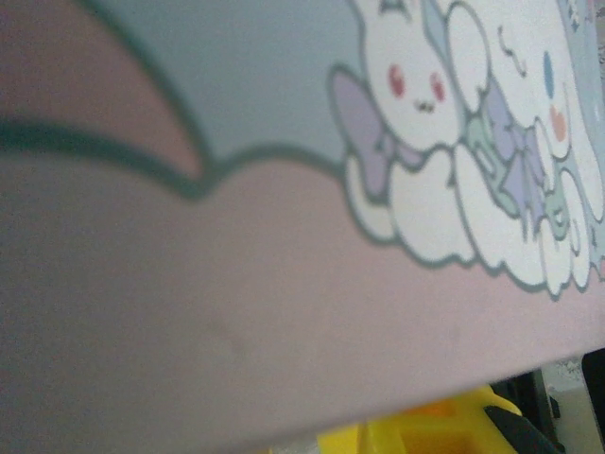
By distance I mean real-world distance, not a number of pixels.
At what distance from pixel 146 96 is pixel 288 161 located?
15 millimetres

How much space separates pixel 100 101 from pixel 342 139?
0.087 ft

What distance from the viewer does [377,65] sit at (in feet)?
0.167

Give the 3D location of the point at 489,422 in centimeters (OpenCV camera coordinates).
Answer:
(2.9, 3.1, 5.8)

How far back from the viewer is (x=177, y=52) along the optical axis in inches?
1.36

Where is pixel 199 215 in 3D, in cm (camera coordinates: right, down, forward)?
(-1.0, -0.1, 3.4)

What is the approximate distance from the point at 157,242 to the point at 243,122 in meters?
0.015

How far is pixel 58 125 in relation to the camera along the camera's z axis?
0.093 feet

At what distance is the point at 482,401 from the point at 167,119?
0.064m

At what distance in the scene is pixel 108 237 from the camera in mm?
29

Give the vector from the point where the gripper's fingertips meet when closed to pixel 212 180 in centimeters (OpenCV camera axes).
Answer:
(-1.0, -4.0, -5.8)

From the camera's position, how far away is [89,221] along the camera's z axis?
0.094 ft

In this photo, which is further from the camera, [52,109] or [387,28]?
[387,28]

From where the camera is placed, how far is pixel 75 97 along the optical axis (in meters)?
0.029

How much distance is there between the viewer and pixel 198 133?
0.035m

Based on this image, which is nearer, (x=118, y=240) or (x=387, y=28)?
(x=118, y=240)

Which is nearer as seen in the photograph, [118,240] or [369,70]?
[118,240]

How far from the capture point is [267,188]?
39mm

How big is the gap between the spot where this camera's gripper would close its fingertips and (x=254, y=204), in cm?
6.7

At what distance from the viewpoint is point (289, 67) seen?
0.042 meters

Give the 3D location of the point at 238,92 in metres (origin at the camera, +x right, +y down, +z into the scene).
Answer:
(-0.007, -0.014, 0.038)
